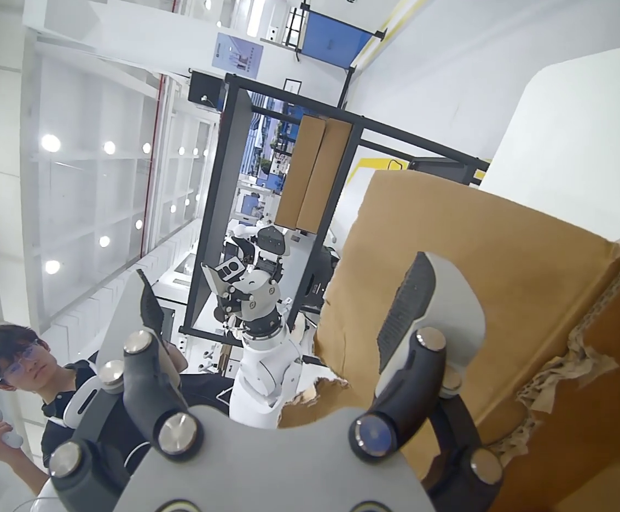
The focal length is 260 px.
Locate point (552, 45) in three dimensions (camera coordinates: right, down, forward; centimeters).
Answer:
(95.2, -81.3, 94.7)

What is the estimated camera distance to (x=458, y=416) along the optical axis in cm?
8.1

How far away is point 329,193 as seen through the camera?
0.675 metres

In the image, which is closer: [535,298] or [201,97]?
[535,298]

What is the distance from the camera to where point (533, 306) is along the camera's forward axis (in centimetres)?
13.8

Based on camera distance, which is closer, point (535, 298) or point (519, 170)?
point (535, 298)

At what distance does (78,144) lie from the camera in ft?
11.534

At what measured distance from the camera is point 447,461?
7.5 cm

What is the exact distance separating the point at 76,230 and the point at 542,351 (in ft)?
17.618

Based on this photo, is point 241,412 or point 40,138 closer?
point 241,412

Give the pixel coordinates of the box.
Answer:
(492, 259)

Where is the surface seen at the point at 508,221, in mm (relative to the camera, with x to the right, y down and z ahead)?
(106, -18, 145)

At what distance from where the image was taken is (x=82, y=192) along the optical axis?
3804mm

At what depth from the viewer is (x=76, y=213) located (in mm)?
3816

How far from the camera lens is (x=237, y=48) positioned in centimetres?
277.8

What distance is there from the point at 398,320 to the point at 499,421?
0.124 meters

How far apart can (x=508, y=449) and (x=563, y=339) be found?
0.256ft

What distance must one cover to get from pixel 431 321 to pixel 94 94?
5309mm
